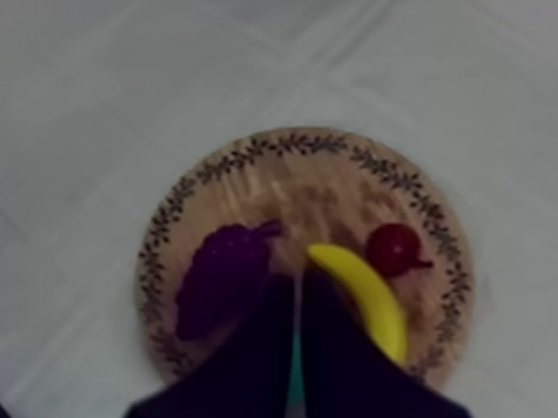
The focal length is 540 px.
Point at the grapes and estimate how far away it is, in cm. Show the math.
Location: (217, 278)
Endpoints: (198, 340), (249, 226)
Size in the image = sqrt((249 - 198)^2 + (340 - 226)^2) = 125 px
Actual size: about 10.7 cm
Distance = focal length * actual size / size in the image = 540 * 10.7 / 125 = 46.2 cm
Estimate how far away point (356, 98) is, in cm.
54.2
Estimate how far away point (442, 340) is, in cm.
43.2
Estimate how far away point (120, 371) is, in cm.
43.2
